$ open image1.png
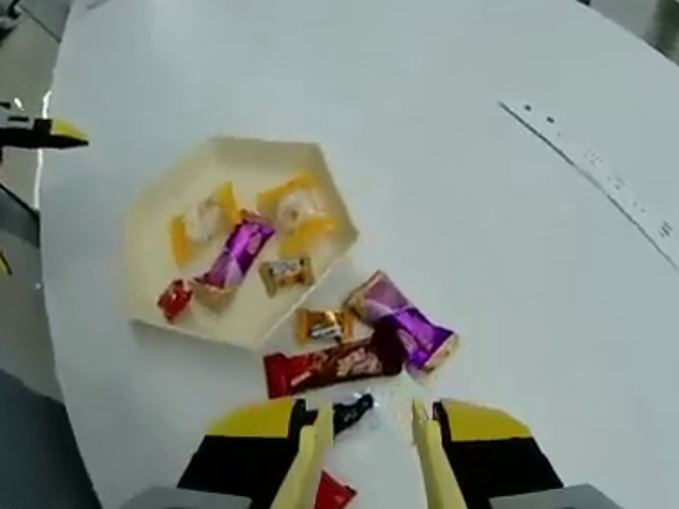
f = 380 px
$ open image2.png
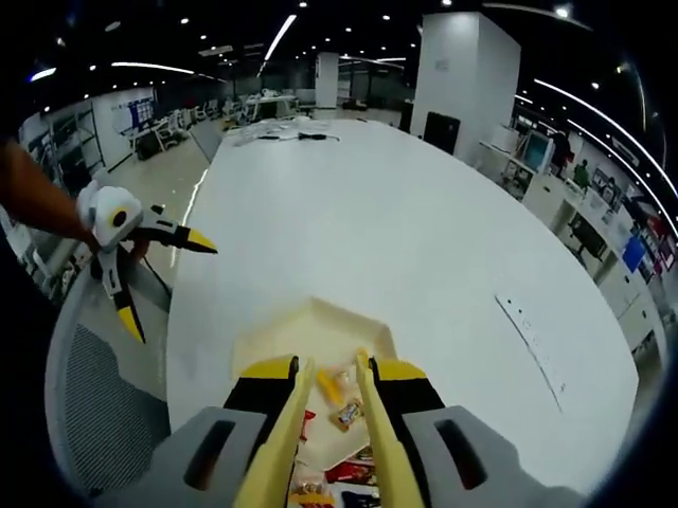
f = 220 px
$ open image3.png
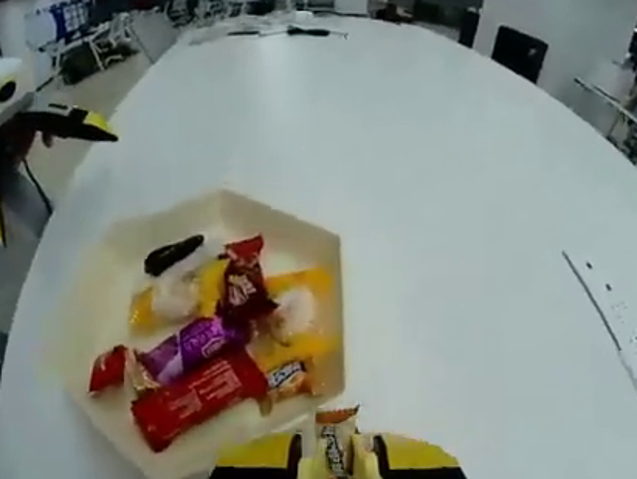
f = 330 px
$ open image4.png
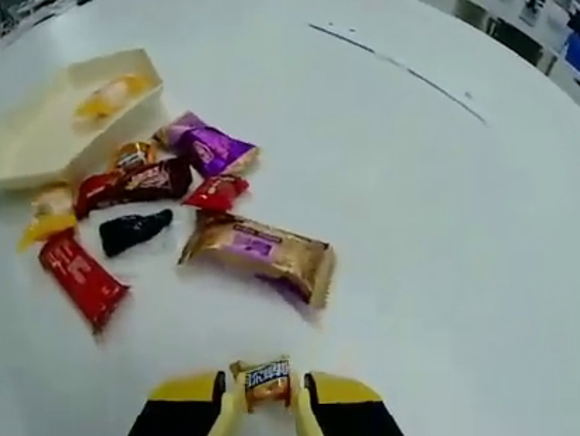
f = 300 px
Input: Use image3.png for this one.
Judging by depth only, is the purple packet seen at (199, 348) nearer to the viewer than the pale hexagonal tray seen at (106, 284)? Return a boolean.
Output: True
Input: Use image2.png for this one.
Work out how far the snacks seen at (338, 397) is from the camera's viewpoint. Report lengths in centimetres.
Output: 22.3 cm.
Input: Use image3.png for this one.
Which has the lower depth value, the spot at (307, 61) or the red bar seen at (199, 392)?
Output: The red bar seen at (199, 392).
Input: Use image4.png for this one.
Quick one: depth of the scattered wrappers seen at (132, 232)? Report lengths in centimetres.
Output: 16.5 cm.
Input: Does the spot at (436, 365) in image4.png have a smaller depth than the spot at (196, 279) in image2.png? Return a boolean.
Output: True
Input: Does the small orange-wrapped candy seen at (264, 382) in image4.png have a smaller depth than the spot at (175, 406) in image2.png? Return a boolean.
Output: True
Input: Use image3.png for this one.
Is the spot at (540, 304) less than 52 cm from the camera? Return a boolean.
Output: True
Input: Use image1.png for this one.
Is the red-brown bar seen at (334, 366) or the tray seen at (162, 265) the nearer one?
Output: The red-brown bar.
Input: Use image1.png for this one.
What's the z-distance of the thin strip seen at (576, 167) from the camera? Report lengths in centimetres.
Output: 37.0 cm.
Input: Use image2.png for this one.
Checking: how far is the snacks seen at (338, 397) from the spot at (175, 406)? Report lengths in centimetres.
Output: 22.4 cm.
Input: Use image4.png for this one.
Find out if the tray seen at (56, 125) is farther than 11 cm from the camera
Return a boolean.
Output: True
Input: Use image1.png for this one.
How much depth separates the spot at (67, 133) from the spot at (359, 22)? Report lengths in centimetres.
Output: 23.1 cm.
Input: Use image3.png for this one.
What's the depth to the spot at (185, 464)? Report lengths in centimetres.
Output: 13.4 cm.
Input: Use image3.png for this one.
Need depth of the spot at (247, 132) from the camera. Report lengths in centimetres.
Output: 41.9 cm.
